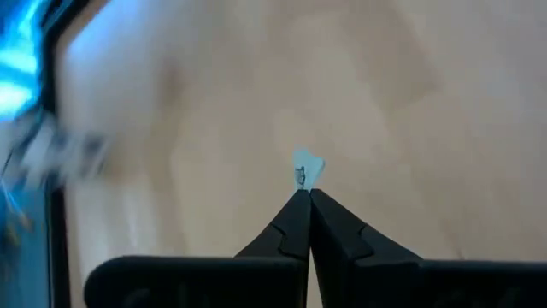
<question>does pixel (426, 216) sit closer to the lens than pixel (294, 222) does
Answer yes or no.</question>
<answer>no</answer>
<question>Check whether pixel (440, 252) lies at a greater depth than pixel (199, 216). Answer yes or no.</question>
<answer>no</answer>
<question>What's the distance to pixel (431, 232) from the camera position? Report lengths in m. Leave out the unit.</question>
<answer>0.191</answer>
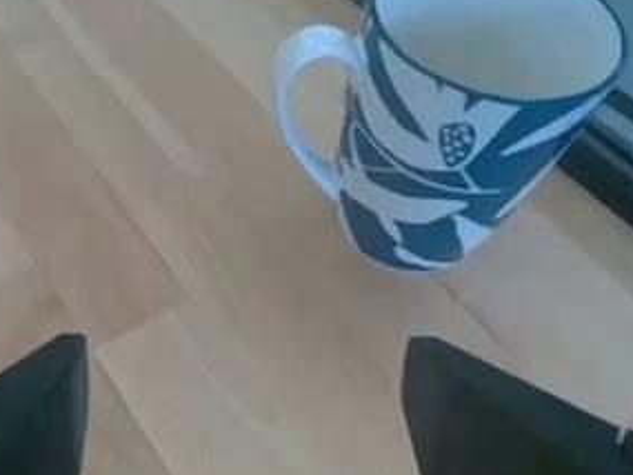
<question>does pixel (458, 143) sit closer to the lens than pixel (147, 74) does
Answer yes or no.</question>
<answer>yes</answer>
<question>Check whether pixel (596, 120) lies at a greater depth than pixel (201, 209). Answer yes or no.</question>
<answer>yes</answer>
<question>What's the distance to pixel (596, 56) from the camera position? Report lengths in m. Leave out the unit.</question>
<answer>0.269</answer>
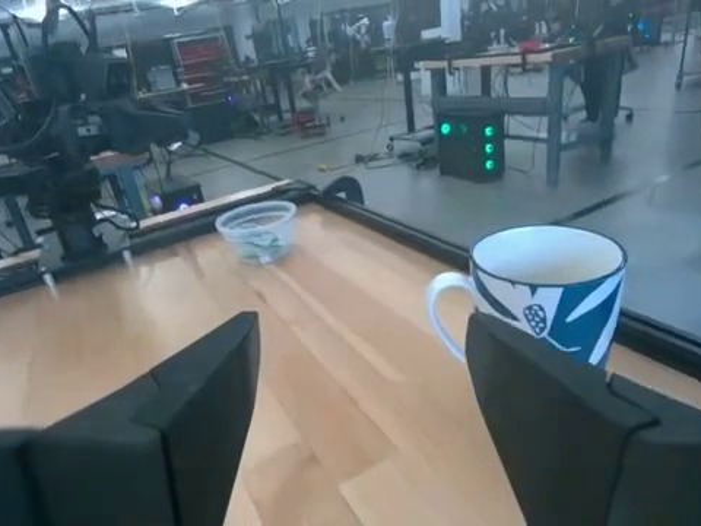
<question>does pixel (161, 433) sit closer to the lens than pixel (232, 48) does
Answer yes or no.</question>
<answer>yes</answer>
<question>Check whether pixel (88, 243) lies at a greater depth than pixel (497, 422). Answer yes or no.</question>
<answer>yes</answer>
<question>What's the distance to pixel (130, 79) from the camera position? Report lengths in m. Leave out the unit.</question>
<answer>0.575</answer>
